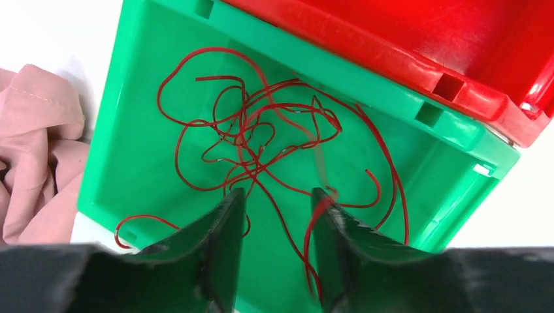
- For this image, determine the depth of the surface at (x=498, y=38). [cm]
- The camera is 14.3 cm from the surface at (x=498, y=38).
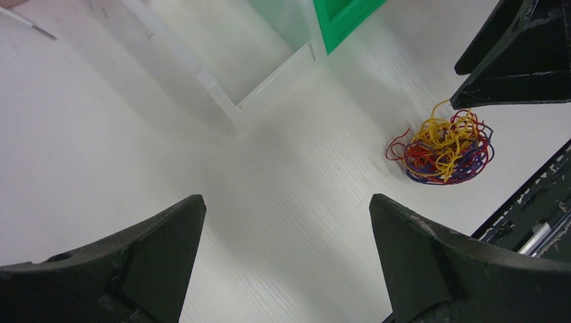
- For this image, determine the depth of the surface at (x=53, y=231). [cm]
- The camera is 27.6 cm from the surface at (x=53, y=231).
